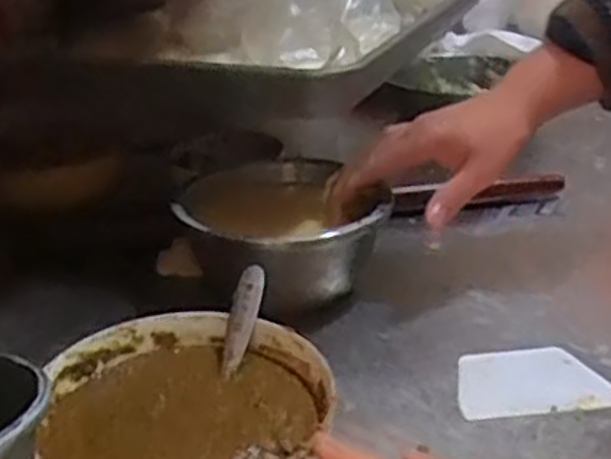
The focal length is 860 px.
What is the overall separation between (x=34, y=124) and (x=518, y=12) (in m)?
1.213

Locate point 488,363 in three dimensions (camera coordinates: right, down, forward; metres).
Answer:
(0.142, 0.104, 0.670)

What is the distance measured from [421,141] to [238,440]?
1.060 ft

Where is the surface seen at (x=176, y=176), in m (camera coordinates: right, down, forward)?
(-0.134, -0.055, 0.893)

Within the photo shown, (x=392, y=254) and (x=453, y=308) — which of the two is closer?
(x=453, y=308)

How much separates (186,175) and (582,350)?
0.423m

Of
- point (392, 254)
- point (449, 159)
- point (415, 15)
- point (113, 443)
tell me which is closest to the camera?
point (113, 443)

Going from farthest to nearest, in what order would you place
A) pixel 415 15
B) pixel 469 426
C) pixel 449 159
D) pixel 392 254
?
pixel 415 15 > pixel 392 254 > pixel 449 159 > pixel 469 426

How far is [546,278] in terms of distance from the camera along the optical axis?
0.807 metres

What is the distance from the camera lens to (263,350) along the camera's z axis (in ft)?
1.841

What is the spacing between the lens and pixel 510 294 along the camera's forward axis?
2.527ft

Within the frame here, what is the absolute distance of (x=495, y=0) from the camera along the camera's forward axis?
1.856 metres

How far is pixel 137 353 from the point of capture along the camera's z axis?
0.563 metres

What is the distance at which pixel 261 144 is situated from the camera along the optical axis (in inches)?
39.22

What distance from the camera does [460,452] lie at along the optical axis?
0.579 meters

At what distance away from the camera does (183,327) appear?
0.575m

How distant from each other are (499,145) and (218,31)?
0.309 meters

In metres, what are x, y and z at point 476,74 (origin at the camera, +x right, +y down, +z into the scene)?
(0.263, -0.237, 1.325)

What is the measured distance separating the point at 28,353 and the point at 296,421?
1.005 ft

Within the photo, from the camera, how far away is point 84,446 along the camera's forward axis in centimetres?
47.5

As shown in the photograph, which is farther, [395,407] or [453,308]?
[453,308]

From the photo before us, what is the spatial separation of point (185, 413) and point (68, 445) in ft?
0.228

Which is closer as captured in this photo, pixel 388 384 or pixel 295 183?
pixel 388 384
